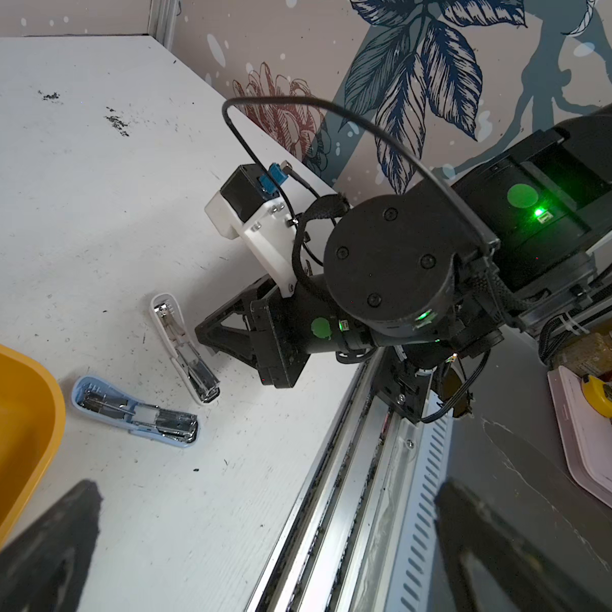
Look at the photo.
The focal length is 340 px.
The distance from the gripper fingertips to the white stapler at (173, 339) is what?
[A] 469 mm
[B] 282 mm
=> [B] 282 mm
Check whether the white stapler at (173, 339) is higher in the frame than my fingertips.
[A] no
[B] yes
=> [B] yes
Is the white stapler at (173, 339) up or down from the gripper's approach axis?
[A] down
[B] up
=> [A] down
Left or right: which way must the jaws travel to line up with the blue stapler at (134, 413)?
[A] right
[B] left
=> [B] left
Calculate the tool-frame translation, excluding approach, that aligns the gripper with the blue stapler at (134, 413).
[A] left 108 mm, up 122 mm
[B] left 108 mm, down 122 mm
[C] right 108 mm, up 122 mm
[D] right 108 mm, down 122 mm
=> [B] left 108 mm, down 122 mm
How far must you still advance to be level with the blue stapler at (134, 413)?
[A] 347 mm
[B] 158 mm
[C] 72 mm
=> [B] 158 mm
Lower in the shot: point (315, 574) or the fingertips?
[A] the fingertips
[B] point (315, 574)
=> [B] point (315, 574)
